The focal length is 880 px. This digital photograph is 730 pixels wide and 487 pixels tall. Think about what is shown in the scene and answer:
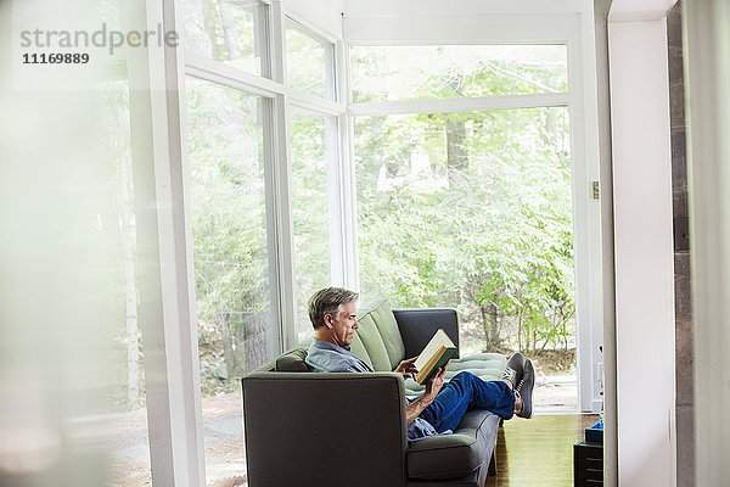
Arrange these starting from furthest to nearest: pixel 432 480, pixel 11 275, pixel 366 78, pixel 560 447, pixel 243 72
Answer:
pixel 366 78
pixel 560 447
pixel 243 72
pixel 432 480
pixel 11 275

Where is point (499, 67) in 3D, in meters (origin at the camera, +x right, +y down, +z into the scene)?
(0.95, -1.25, 6.21)

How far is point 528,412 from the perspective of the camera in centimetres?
510

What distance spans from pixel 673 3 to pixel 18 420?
269cm

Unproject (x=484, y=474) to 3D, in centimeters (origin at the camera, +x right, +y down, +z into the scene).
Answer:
(53, 102, 386)

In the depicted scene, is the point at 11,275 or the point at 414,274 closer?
the point at 11,275

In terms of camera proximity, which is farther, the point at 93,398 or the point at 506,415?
the point at 506,415

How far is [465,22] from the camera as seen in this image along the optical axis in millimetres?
6191

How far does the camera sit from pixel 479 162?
6320 millimetres

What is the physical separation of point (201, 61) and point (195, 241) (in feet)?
2.56

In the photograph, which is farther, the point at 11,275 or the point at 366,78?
the point at 366,78

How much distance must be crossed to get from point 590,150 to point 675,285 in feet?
11.4

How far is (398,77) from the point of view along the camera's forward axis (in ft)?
20.6

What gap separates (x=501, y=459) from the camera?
16.4ft

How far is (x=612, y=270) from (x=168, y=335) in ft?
5.66

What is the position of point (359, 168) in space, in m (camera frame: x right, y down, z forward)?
(-0.04, -0.55, 6.45)

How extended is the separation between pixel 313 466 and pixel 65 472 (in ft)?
3.33

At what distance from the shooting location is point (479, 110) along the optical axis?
6.24 m

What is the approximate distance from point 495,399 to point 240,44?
222 cm

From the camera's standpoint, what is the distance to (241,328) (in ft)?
14.0

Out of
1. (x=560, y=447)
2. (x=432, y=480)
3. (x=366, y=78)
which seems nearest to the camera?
(x=432, y=480)

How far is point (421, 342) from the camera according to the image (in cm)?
587

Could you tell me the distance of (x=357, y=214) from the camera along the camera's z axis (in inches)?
254
